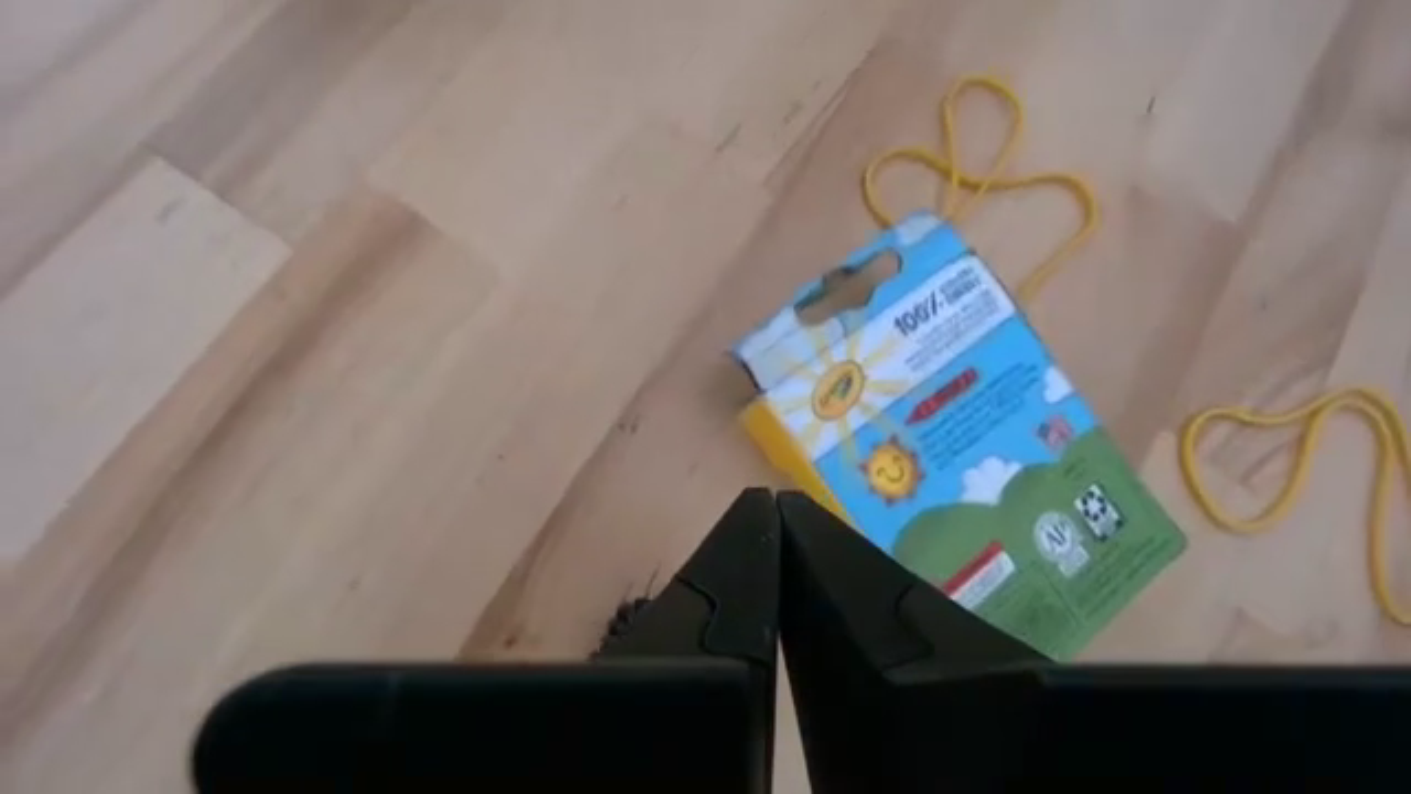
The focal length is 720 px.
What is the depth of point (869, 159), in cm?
21.7
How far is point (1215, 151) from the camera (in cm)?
24.3
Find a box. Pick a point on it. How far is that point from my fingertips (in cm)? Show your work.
Where the fingertips would meet: pixel (777, 528), depth ≈ 11.0 cm
Box: pixel (918, 415), depth ≈ 17.7 cm
Ahead = object depth - fingertip depth = 17.7 - 11.0 = 6.7 cm
Right of the fingertips ≈ 4.1 cm
Down from the fingertips ≈ -1.6 cm
Total distance = √(ahead² + right² + down²) = √(6.7² + 4.1² + (-1.6)²) = 8.0 cm
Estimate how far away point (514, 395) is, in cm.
18.5
